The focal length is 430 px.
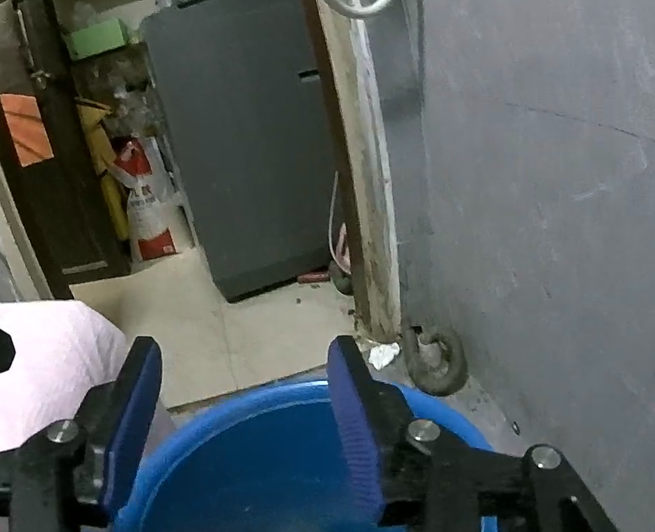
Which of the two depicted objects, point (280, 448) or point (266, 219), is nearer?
point (280, 448)

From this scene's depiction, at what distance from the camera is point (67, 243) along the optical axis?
1.413m

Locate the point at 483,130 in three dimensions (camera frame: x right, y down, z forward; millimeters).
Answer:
(255, -206, 624)

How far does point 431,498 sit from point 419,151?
0.812 meters

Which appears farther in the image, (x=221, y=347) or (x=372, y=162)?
(x=221, y=347)

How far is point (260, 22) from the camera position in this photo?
0.958 metres

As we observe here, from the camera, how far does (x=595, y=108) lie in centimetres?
39.9

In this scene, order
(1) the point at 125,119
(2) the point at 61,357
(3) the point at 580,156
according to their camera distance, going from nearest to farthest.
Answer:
(2) the point at 61,357 < (3) the point at 580,156 < (1) the point at 125,119

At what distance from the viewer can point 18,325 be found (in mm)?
313

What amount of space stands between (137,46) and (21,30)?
0.549 metres

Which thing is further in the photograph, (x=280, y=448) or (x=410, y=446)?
(x=280, y=448)

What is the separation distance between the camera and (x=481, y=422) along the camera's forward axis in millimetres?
779

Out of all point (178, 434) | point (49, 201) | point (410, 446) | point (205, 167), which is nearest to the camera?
point (410, 446)

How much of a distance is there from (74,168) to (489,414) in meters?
1.493

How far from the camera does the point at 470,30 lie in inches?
21.67

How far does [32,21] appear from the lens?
3.457 feet

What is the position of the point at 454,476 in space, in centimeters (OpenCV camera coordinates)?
(2.4, 3.6, 6.6)

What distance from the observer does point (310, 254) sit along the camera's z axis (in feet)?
4.207

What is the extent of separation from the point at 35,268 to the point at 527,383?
3.127 feet

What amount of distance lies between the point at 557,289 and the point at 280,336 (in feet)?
2.393

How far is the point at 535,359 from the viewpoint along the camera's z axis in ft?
2.128

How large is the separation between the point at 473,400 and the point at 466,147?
19.71 inches

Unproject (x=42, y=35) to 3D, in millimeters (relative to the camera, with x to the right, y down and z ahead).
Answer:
(-967, -824, 1094)
